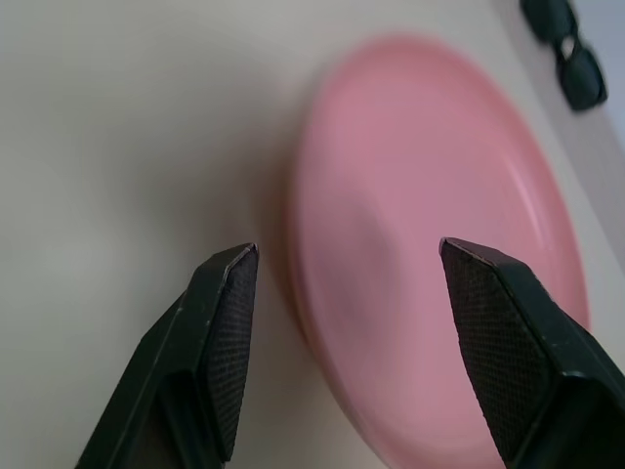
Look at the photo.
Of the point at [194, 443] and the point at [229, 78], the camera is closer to the point at [194, 443].
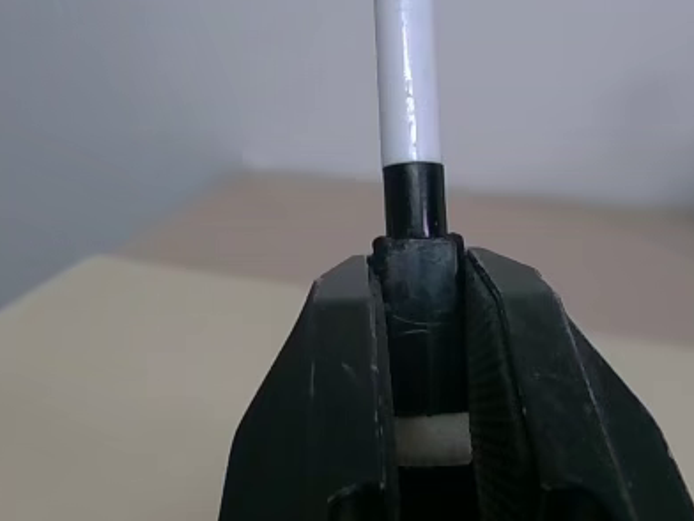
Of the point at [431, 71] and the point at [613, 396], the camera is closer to the point at [613, 396].
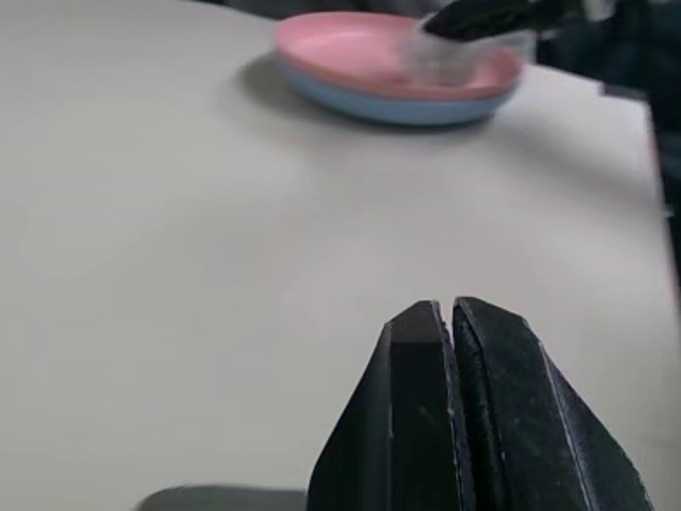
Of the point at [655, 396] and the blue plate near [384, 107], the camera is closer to the point at [655, 396].
